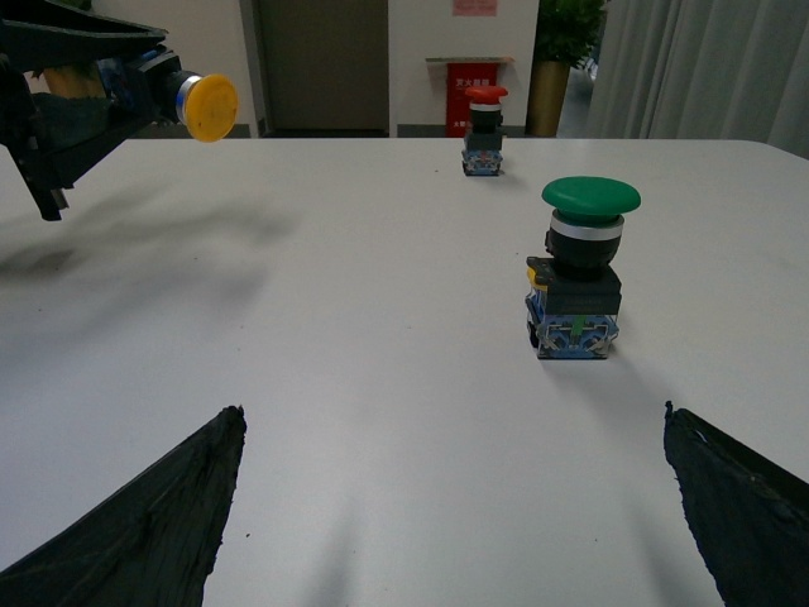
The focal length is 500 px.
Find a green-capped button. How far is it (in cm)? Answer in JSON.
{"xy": [585, 201], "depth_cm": 19.6}
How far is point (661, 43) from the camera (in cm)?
134.1
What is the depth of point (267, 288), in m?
0.299
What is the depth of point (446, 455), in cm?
19.0
